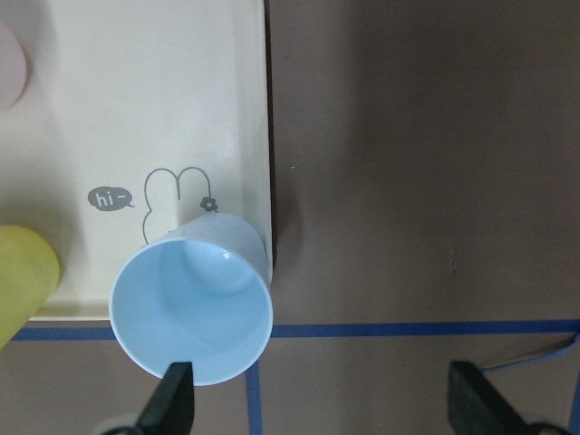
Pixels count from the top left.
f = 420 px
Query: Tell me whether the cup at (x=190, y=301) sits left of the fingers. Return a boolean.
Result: True
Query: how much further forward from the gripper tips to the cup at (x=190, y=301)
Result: 3.8in
